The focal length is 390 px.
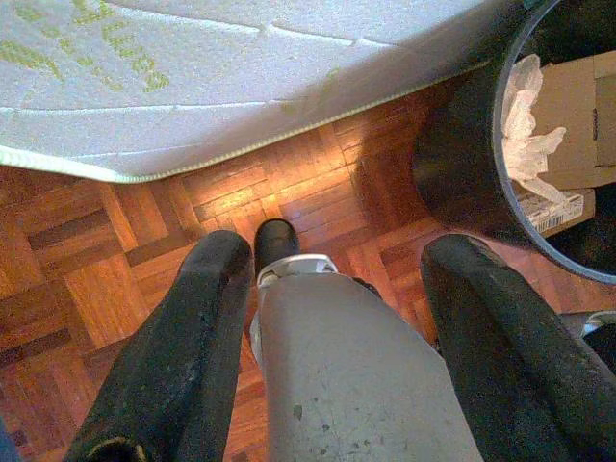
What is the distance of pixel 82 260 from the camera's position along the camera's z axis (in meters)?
0.580

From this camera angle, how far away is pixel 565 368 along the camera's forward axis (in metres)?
0.059

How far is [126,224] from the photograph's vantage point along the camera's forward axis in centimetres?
58.2

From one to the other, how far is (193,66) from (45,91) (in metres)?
0.079

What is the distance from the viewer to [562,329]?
2.53 inches

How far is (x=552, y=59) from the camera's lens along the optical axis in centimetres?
47.3

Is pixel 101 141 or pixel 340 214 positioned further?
pixel 340 214

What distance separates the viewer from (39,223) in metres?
0.571

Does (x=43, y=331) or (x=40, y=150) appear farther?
(x=43, y=331)

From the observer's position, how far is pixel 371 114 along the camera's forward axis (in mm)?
604

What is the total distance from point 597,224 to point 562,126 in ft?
0.416

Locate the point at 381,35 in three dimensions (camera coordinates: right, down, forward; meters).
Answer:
(0.058, -0.146, 0.299)

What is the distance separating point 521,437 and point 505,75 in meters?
0.343

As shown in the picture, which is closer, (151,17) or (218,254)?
(218,254)

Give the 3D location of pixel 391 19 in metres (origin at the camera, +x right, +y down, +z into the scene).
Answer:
(0.061, -0.146, 0.276)

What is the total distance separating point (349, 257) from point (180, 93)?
41.1 cm

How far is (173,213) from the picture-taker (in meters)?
0.587

